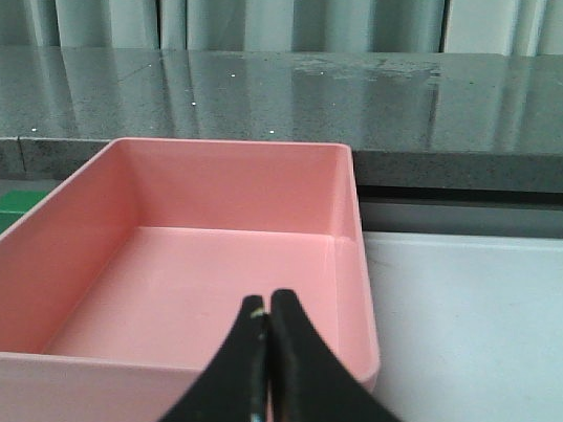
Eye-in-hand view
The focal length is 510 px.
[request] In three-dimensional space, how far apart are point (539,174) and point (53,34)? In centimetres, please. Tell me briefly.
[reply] That's roughly 106.6 cm.
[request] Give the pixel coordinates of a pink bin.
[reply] (144,365)
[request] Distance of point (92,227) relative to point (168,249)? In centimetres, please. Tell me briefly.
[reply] They're about 8.3 cm apart.
